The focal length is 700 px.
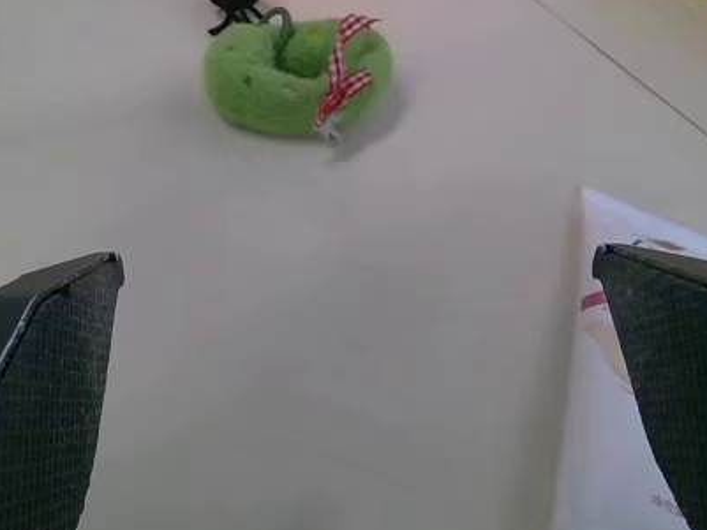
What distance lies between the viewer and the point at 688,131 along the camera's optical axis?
0.318 meters

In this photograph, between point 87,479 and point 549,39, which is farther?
point 549,39

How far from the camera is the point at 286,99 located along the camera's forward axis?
0.234 meters

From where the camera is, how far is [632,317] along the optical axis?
9.7 centimetres

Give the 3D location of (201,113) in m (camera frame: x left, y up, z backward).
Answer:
(0.054, 0.054, -0.243)

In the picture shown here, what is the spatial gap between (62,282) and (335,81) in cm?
17.5

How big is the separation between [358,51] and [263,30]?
0.038 meters

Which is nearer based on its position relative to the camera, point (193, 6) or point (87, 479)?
point (87, 479)

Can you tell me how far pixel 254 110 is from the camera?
0.234 m

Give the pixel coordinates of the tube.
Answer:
(630, 493)

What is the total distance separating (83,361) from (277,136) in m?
0.172

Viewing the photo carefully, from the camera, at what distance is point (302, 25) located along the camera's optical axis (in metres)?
0.265

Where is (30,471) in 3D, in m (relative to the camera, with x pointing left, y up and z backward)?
(0.032, -0.020, -0.066)

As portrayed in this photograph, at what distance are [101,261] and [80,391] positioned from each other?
1.9 cm

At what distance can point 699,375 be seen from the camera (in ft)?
0.264

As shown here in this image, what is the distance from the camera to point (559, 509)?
0.179m

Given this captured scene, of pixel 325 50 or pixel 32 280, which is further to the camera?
pixel 325 50

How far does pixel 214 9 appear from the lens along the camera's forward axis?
28.5cm
